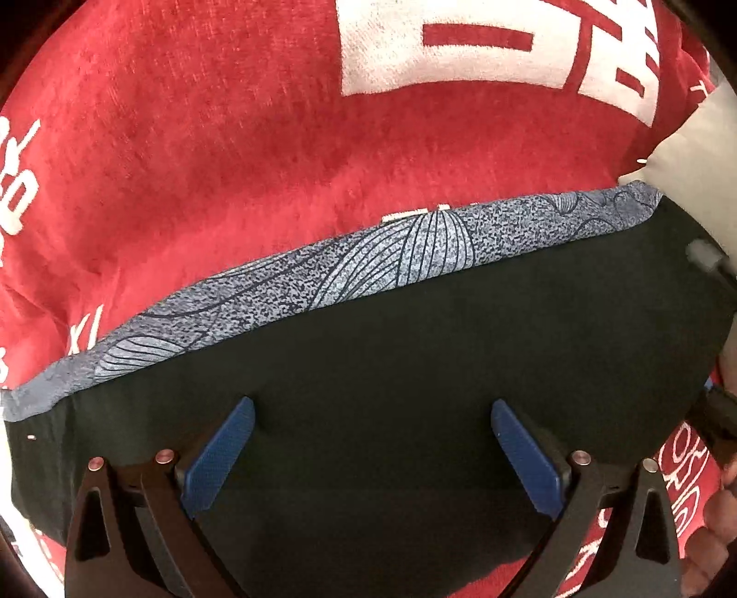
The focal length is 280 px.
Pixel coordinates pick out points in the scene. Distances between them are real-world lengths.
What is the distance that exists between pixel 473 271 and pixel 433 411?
0.256 ft

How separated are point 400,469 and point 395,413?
0.024 metres

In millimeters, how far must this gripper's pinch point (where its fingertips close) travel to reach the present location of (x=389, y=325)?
30

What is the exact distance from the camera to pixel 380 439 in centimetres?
10.8

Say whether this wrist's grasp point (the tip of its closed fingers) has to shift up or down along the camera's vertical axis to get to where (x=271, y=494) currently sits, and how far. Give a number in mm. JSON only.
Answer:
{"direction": "down", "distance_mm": 44}

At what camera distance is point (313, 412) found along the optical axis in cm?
11.5

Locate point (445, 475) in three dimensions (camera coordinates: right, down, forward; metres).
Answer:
(0.032, 0.067, 0.098)

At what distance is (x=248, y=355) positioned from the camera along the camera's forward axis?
132 mm

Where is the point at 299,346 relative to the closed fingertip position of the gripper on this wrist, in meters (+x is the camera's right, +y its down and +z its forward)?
(-0.032, -0.018, 0.001)

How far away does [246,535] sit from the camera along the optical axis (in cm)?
8.6

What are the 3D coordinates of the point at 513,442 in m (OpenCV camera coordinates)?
(0.052, 0.046, 0.082)

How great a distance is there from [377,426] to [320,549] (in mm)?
60

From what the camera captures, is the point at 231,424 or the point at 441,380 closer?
the point at 231,424

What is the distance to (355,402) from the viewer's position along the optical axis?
0.380 ft

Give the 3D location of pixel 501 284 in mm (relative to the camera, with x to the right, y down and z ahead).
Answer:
(71, -14, 138)

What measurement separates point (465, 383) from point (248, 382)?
10.0cm

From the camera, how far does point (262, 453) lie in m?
0.108

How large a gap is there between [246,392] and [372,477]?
0.069 m

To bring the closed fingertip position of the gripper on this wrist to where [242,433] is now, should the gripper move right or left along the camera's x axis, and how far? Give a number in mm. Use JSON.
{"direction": "left", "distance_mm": 50}

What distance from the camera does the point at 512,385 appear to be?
0.112 metres

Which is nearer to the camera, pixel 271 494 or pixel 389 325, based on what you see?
pixel 271 494

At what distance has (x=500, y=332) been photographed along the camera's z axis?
0.124m

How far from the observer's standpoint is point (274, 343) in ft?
0.438

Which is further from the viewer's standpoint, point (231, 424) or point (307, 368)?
point (307, 368)

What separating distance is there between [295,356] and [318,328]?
0.018 m
